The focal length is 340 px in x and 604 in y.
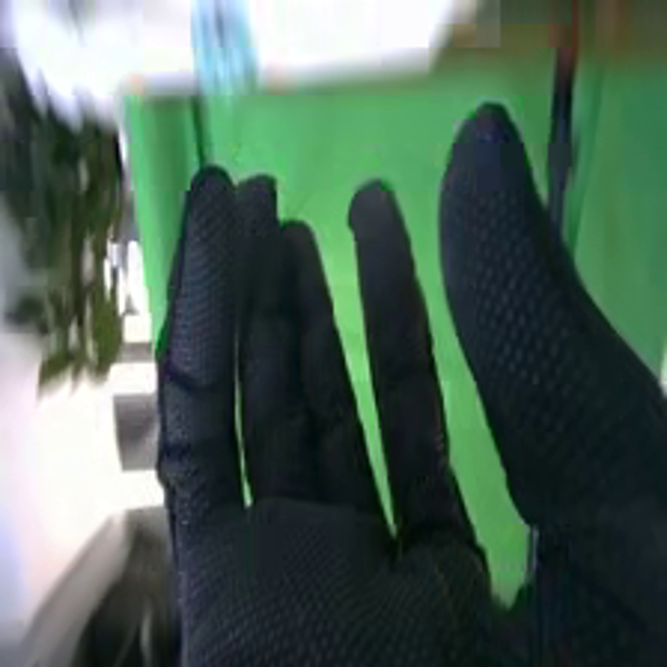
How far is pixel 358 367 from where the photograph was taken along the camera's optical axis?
128.0 cm

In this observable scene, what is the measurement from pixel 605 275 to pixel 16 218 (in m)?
3.253

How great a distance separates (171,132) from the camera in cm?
116.3

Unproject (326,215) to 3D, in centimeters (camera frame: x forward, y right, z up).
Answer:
(121.1, -3.9, 23.3)

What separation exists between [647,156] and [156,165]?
1.657 m

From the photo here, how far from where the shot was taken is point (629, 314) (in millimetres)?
1192

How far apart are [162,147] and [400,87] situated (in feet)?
2.763

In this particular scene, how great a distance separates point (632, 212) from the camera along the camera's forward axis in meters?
1.145

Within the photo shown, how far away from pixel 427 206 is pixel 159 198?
37.71 inches

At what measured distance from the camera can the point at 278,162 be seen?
3.851 feet

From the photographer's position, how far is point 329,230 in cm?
121.8

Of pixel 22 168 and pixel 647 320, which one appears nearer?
pixel 647 320

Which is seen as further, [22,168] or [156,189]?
[22,168]

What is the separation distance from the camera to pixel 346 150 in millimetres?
1196

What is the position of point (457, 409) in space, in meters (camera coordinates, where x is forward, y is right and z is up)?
(1.320, 0.472, -0.173)

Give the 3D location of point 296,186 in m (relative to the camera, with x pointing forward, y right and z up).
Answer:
(1.189, -0.143, 0.288)

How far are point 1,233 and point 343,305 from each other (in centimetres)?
237.6

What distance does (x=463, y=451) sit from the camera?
1.341 meters

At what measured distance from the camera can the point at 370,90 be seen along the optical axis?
118.3 cm

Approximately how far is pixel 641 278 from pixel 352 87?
1078 millimetres
